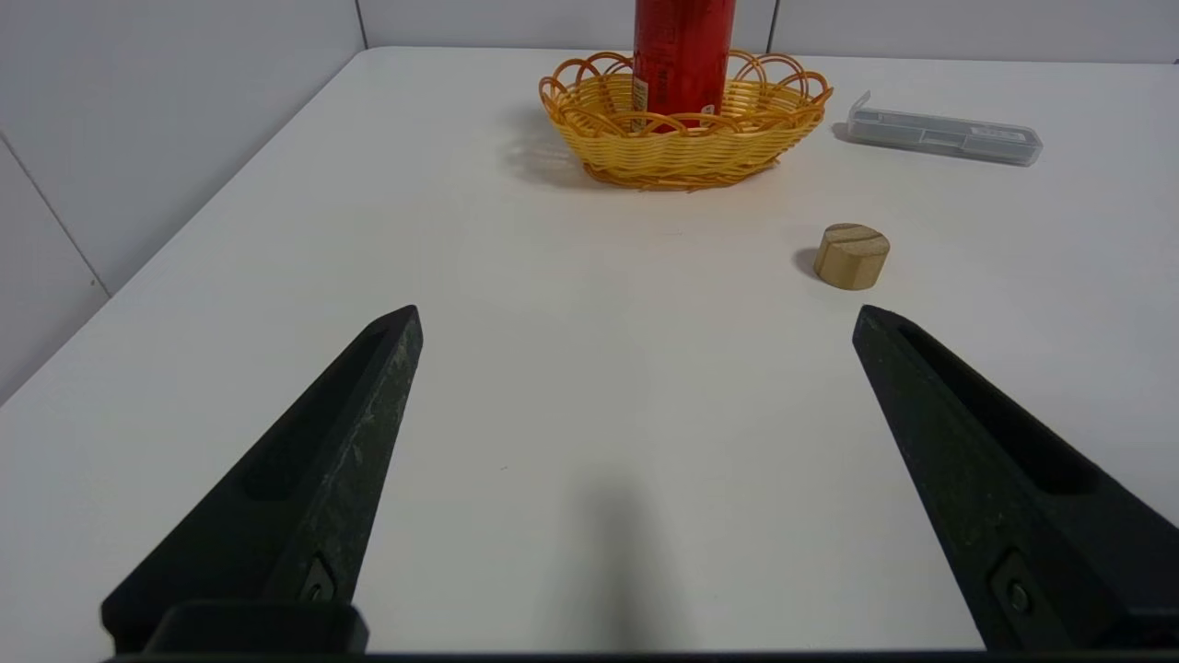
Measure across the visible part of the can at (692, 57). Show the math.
Actual size ≈ 5.8 cm
Edges: (633, 57), (728, 57)
Size in the image = 728 - 633 = 95 px
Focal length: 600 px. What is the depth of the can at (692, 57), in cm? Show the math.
Depth = focal length * actual size / size in the image = 600 * 5.8 / 95 = 36.6 cm
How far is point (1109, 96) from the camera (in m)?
0.503
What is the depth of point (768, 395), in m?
0.244
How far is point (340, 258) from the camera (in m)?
0.317
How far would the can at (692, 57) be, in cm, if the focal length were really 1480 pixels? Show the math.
Depth = focal length * actual size / size in the image = 1480 * 5.8 / 95 = 90.4 cm
